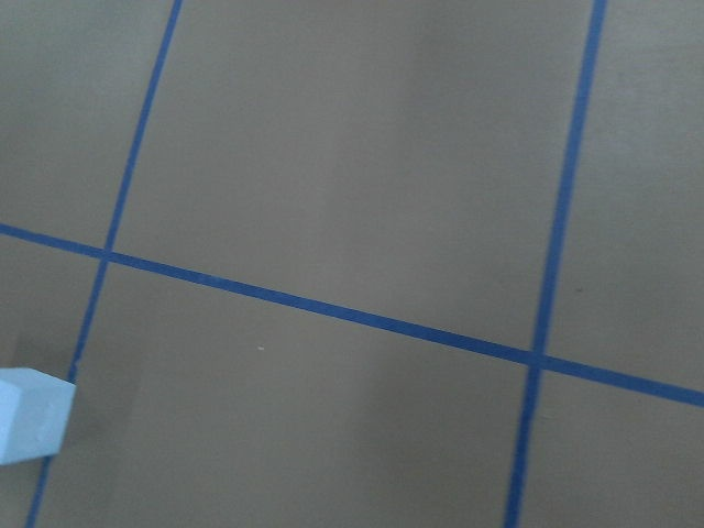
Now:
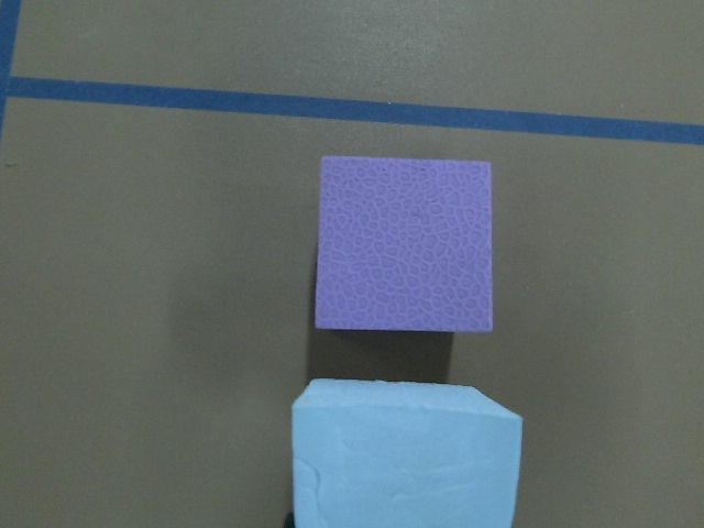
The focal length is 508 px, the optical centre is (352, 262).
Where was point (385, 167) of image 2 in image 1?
out of view
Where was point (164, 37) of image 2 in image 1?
[624, 339]
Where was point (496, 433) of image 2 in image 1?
out of view
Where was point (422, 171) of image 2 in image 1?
out of view
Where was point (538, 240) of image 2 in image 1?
out of view
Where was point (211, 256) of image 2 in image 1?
[648, 503]
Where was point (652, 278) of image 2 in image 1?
out of view
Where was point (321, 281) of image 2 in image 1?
out of view
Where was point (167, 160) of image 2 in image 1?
[620, 427]
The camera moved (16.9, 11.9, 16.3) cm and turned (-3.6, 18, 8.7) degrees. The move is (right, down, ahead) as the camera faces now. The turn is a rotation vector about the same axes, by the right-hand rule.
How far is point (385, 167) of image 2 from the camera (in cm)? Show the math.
Match in image 1: out of view, so can't triangulate
Depth: about 18.0 cm
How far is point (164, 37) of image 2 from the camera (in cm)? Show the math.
Match in image 1: (624, 339)
Lens distortion: small
Corrected for the turn = (624, 339) rotated by (3.6, -18, -8.7) degrees = (448, 274)
Parallax in x = 448 - 164 = 284 px
Pixels from centre = 448 - 352 = 96 px
Depth = (focal length * move right - pixels from centre * move ahead) / parallax = (508 * 16.9 - 96 * 16.3) / 284 = (8585.2 - 1564.8) / 284 = 7020.4 / 284 = 24.7 cm
